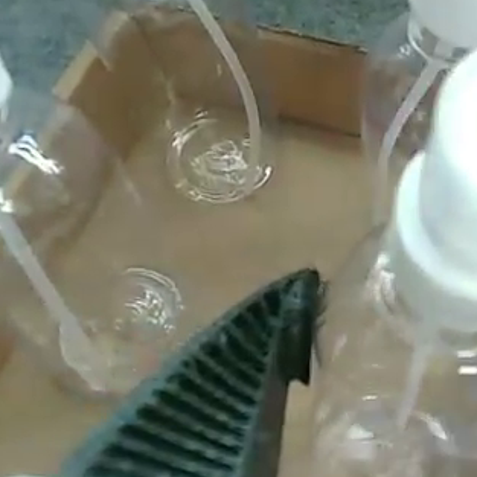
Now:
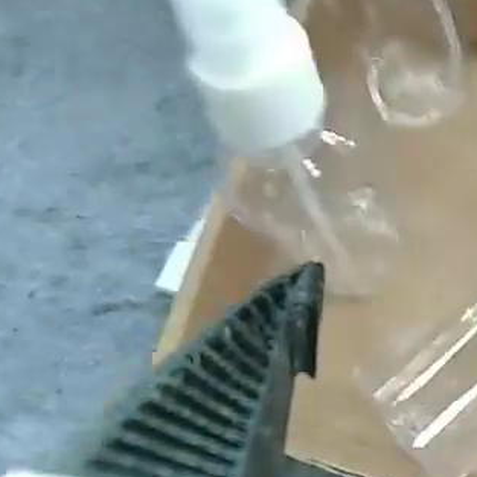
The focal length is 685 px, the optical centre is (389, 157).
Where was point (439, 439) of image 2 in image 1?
out of view
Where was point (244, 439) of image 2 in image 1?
on the gripper
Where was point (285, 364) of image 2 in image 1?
on the gripper
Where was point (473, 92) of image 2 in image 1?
[285, 166]
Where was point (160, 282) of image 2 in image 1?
out of view
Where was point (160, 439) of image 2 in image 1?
on the gripper
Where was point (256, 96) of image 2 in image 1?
out of view
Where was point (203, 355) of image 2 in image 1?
on the gripper
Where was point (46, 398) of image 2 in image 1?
out of view
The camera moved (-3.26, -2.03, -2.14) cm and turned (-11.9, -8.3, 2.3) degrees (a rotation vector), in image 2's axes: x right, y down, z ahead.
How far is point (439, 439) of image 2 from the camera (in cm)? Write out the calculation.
In image 1: out of view, so can't triangulate
Depth ≈ 20.7 cm
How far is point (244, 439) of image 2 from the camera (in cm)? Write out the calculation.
In image 1: it moves with the camera, so can't triangulate
Depth ≈ 8.5 cm
